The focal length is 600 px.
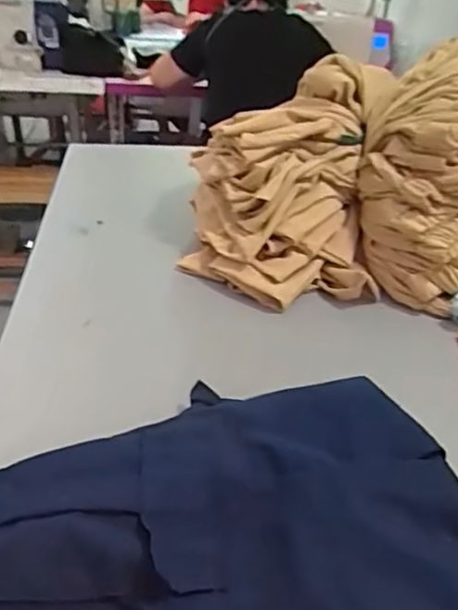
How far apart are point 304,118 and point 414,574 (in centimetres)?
71.0

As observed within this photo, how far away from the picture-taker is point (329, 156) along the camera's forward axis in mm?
938

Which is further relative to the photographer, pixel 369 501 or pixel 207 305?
pixel 207 305

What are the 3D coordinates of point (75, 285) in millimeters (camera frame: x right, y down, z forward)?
(-254, -31, 1023)

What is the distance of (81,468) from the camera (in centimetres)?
56.0

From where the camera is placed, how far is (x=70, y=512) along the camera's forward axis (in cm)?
51.2

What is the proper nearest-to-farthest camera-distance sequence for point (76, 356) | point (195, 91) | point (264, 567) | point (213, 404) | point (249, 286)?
1. point (264, 567)
2. point (213, 404)
3. point (249, 286)
4. point (76, 356)
5. point (195, 91)

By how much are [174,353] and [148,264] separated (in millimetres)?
155

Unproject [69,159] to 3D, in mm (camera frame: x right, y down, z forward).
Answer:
(-359, -325, 1406)

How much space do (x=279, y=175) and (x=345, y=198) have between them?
0.376 ft

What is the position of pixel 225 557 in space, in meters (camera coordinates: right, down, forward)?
(-0.003, 0.205, 0.479)

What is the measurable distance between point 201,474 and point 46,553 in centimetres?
14.4

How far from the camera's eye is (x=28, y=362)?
3.331ft

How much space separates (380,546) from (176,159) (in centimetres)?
98.6

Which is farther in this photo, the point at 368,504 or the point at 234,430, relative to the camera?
the point at 234,430

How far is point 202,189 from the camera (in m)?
1.015

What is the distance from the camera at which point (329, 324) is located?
83.4cm

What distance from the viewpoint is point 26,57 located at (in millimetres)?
2190

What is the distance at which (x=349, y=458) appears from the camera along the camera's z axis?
20.40 inches

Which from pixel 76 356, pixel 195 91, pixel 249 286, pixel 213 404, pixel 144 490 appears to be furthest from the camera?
pixel 195 91

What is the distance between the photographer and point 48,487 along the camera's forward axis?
54.3 centimetres

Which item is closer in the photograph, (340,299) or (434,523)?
(434,523)

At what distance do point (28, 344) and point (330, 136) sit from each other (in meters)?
0.595
